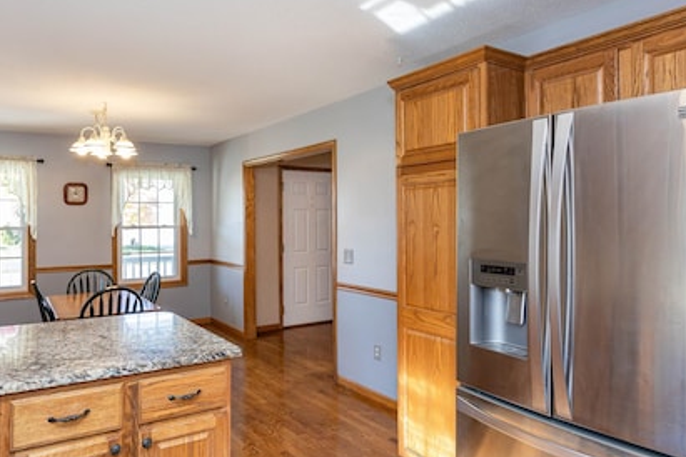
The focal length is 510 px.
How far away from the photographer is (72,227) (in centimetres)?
578

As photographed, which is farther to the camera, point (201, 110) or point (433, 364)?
point (201, 110)

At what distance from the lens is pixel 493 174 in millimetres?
2121

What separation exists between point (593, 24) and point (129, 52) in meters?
2.53

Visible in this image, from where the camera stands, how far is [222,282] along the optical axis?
21.0ft

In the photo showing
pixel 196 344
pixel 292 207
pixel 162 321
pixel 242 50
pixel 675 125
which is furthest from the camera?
pixel 292 207

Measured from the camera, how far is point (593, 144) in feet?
5.82

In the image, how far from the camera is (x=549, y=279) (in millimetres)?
1865

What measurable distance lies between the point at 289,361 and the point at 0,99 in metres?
3.40

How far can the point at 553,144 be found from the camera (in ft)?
6.17

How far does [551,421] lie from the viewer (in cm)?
187

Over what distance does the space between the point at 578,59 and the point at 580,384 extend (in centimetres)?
143

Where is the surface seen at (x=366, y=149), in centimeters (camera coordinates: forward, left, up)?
(404, -17, 61)

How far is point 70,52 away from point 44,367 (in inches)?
84.3

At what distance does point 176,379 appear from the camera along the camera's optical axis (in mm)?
1773

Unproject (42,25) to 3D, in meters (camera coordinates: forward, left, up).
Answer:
(2.59, 1.56, 1.05)

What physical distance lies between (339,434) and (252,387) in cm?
114

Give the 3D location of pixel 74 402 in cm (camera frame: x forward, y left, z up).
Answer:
(158, 86, -56)

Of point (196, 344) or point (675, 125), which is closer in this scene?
point (675, 125)

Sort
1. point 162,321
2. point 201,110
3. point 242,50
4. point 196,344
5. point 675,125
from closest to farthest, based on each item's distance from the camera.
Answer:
point 675,125 < point 196,344 < point 162,321 < point 242,50 < point 201,110

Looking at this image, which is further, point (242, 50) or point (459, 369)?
point (242, 50)

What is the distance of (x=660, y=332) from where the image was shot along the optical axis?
1.61 metres

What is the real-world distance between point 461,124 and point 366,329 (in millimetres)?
2023
